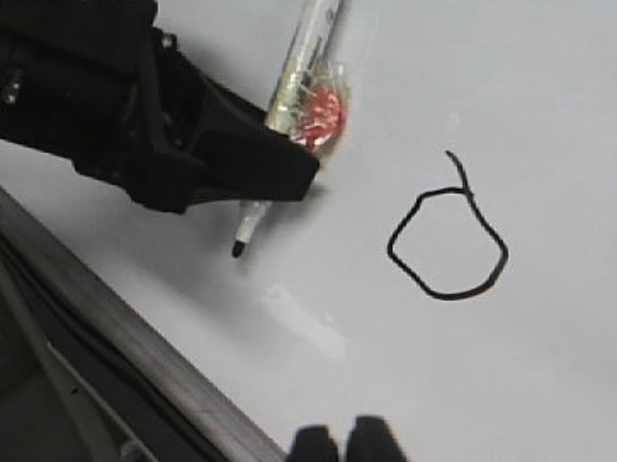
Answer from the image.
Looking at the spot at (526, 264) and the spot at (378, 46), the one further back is the spot at (378, 46).
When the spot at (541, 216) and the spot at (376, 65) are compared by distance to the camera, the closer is the spot at (541, 216).
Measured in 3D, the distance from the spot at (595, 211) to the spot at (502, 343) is 6.3 centimeters.
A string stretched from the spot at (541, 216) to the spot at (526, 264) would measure 2.0 centimeters.
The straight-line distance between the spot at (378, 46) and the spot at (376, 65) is 0.9 centimeters.
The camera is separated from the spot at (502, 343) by 32.5 centimeters.
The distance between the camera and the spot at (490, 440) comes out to 31.9 centimeters.
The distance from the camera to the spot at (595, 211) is 31.7 centimeters.
